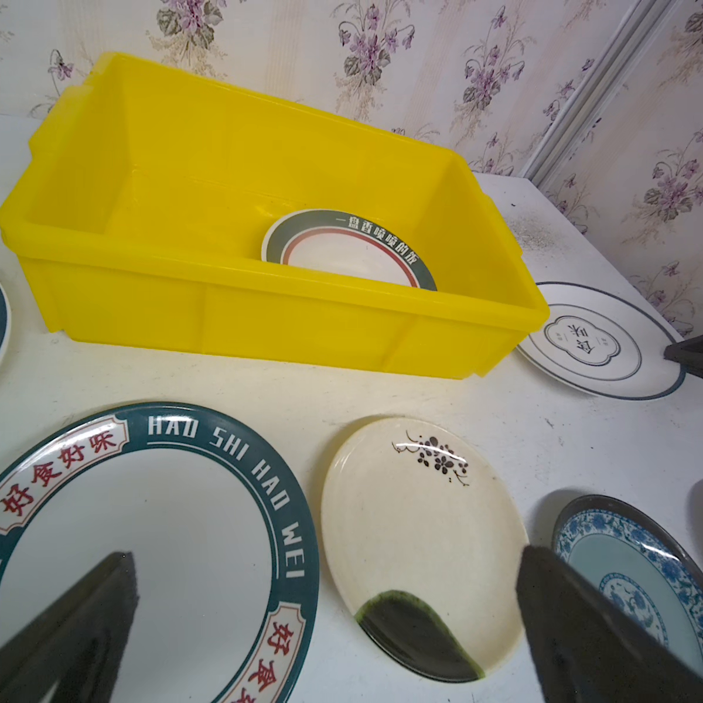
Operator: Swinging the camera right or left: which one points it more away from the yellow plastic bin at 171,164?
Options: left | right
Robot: right
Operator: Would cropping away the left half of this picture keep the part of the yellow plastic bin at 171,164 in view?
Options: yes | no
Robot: no
